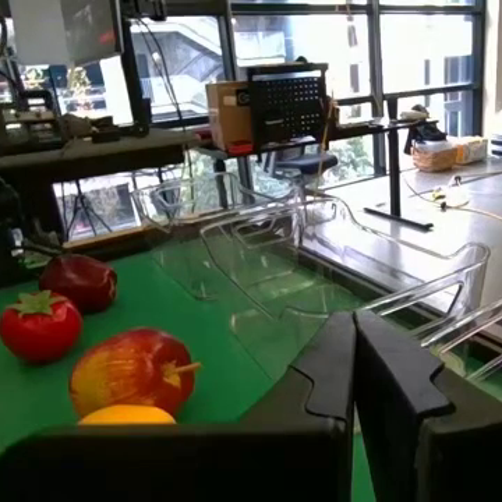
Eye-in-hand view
From the camera's perspective, does the red tomato at (x=38, y=321) sit right or left of the hand?
Answer: left
To reach the red tomato at (x=38, y=321), which way would the orange-yellow fruit at (x=122, y=413) need to slide across the image, right or left?
Answer: left
Toward the red tomato at (x=38, y=321): does the orange-yellow fruit at (x=122, y=413) go closer to the camera or farther from the camera?
Answer: farther
In the camera image, is the orange-yellow fruit at (x=122, y=413) up or down from the red tomato at (x=38, y=321)?
Answer: down
